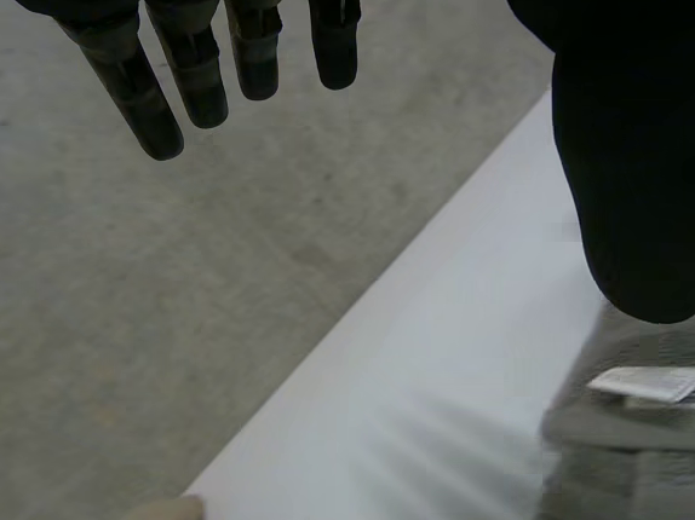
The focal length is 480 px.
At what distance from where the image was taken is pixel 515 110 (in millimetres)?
861

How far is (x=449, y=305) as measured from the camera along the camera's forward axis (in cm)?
49.3

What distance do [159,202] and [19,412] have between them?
0.31m

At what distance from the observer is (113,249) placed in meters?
0.62

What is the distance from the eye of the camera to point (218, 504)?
1.744ft

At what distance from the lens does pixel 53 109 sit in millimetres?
600

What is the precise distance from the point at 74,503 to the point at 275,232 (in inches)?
17.16

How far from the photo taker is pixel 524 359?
34.4 centimetres

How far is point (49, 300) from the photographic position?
23.29 inches

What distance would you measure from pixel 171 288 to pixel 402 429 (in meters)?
0.40

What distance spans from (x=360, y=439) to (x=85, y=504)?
419mm

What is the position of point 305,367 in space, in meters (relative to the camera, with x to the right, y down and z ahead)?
(-0.059, 0.153, 0.676)

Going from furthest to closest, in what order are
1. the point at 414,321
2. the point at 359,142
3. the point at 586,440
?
the point at 359,142 > the point at 414,321 > the point at 586,440

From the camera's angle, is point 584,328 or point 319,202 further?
point 319,202

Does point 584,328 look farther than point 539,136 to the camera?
No

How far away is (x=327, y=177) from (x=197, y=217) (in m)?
0.20

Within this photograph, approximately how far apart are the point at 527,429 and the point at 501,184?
1.464 feet

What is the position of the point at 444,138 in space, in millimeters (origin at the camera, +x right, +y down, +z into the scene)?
(165, -206, 805)

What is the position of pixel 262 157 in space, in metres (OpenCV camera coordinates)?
(-0.124, -0.149, 0.694)

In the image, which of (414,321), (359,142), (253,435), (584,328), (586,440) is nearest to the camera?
(586,440)

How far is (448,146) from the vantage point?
808 mm

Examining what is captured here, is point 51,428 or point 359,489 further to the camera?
point 51,428

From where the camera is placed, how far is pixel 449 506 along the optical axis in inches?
11.41
